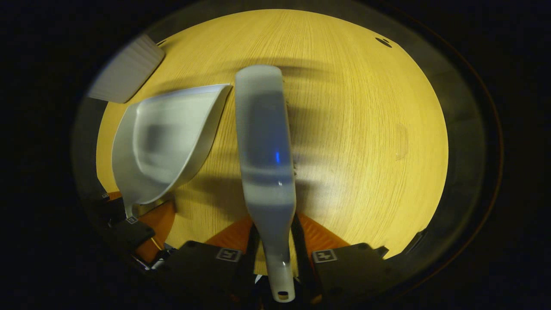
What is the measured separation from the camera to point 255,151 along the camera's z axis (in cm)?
8.4

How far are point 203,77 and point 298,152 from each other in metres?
0.164

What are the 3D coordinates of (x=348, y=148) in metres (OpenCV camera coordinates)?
(0.073, -0.012, 0.126)

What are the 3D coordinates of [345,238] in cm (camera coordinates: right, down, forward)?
(8.5, 11.1, 12.5)

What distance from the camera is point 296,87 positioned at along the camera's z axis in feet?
0.426

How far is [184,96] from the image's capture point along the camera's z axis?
13.4 cm

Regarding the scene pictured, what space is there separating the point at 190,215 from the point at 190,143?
101mm

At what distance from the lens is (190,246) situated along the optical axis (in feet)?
0.194

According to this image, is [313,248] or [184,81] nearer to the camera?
[313,248]

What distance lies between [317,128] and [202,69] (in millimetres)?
178

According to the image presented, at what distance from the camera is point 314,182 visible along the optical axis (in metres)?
0.128

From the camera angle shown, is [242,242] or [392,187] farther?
[392,187]

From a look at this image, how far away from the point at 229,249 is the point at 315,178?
10.2 cm

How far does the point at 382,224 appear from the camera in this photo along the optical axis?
4.80 inches

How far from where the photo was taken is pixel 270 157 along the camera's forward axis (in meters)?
0.085

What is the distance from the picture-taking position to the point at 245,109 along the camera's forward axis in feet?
0.271

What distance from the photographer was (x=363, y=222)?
0.124 m

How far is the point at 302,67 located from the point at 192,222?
10.08 inches

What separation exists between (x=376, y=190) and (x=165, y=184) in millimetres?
259

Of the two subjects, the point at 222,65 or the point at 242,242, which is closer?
the point at 242,242

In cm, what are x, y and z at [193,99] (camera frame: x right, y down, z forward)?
(-10.3, -8.3, 13.3)
